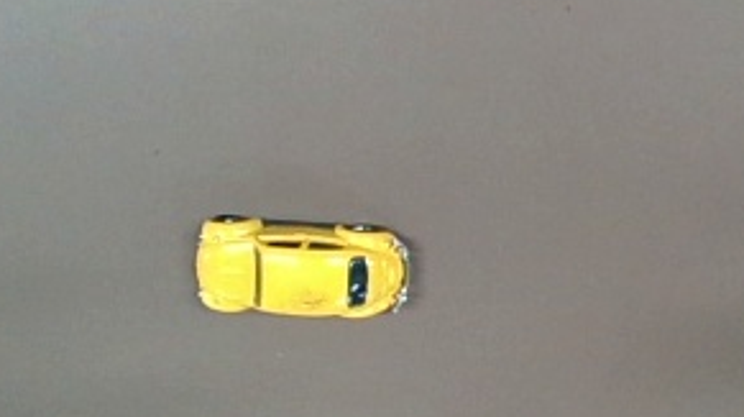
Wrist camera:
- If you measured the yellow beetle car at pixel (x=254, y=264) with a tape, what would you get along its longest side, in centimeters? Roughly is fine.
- 11 centimeters
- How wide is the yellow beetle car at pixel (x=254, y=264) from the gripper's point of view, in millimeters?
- 46 millimeters
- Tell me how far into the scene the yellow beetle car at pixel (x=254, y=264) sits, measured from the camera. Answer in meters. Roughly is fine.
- 0.49 meters
